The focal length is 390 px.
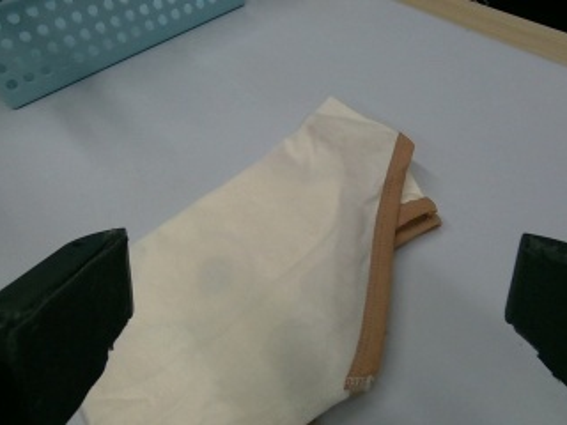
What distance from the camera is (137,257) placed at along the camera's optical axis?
0.747 feet

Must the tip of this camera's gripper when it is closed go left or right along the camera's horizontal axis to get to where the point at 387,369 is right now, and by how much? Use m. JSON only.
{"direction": "right", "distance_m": 0.043}

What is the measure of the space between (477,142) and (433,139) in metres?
0.03

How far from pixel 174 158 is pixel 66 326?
24.2 centimetres

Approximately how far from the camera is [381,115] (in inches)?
11.92

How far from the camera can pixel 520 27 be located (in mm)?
406

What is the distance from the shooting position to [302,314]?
0.19m

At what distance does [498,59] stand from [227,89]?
240 millimetres

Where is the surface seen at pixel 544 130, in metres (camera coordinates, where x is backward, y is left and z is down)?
(-0.280, -0.190, -0.060)

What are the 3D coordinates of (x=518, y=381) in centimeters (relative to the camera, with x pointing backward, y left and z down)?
(-18.1, -11.0, 8.0)

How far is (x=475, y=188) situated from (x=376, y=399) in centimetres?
15.0

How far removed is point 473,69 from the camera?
0.33 m

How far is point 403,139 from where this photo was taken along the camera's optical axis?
0.793 ft

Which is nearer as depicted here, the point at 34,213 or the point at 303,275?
the point at 303,275

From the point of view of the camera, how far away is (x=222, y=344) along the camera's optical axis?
0.627ft

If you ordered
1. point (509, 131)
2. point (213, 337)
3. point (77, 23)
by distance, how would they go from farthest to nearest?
point (77, 23) > point (509, 131) > point (213, 337)

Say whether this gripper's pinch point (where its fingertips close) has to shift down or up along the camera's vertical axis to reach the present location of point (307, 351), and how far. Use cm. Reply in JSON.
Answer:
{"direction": "down", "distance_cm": 5.9}

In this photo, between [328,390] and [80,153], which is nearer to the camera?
[328,390]

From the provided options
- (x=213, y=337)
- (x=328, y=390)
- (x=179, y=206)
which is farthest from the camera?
(x=179, y=206)

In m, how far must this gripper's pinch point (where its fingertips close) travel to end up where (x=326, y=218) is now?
0.12

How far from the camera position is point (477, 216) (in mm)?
239

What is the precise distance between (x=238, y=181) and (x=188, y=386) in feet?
0.43

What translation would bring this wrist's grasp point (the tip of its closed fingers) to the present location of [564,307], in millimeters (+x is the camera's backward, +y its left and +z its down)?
(41, -45, 11)

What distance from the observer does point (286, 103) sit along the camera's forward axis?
0.32 metres

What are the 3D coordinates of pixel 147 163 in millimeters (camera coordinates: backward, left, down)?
(-287, 101, -36)

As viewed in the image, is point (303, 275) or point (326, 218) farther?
point (326, 218)

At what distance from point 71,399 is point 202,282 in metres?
0.16
